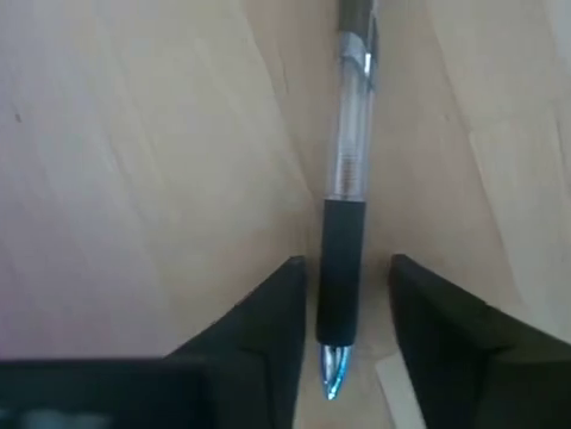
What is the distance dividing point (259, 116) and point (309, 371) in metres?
0.066

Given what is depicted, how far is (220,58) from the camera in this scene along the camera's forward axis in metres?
0.093

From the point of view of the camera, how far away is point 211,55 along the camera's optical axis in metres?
0.093

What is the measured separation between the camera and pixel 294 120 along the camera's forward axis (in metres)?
0.094

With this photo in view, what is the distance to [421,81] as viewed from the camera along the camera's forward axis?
93 millimetres

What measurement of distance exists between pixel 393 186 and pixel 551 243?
45mm

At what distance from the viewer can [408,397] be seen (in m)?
0.100

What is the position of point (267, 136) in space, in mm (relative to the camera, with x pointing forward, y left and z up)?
(95, 4, 19)

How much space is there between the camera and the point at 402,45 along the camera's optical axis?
0.092m

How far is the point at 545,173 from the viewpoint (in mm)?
94

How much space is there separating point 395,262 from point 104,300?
74 mm

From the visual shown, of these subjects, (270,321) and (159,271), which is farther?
(159,271)

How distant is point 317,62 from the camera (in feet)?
0.305

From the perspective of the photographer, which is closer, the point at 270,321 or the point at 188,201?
the point at 270,321

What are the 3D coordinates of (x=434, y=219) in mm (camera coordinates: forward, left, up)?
(96, -38, -1)

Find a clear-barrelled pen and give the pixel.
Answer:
(344, 227)

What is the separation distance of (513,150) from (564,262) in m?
0.033
